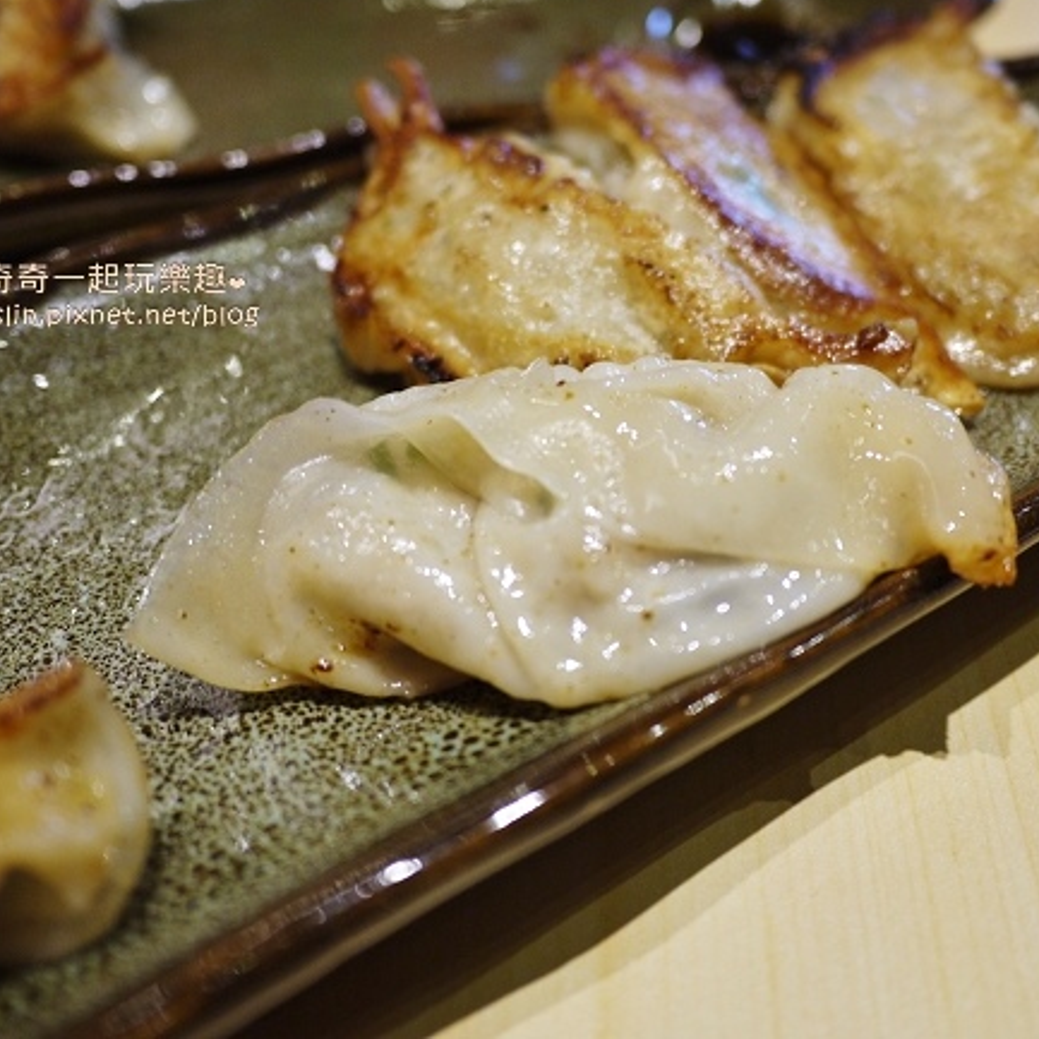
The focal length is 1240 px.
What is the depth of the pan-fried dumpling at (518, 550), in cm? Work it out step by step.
Edges: (153, 567), (1016, 524)
Physical span ~ 9.5 cm
Span in pixels = sqrt((1016 - 153)**2 + (567 - 524)**2) = 864 px
Depth = focal length * physical span / span in pixels = 1240 * 9.5 / 864 = 13.6 cm
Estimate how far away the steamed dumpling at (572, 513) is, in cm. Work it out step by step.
Edges: (157, 557), (1014, 519)
Physical span ~ 9.4 cm
Span in pixels = sqrt((1014 - 157)**2 + (557 - 519)**2) = 858 px
Depth = focal length * physical span / span in pixels = 1240 * 9.4 / 858 = 13.6 cm
